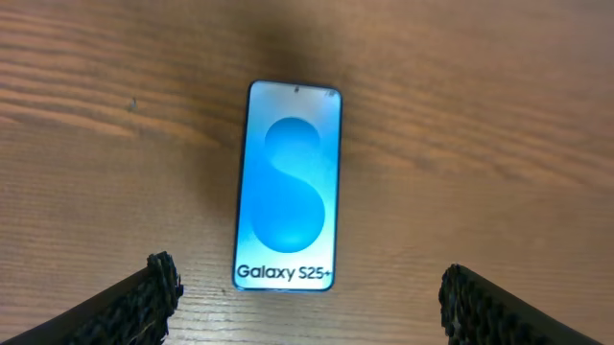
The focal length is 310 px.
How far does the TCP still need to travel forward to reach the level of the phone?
roughly 13.7 cm
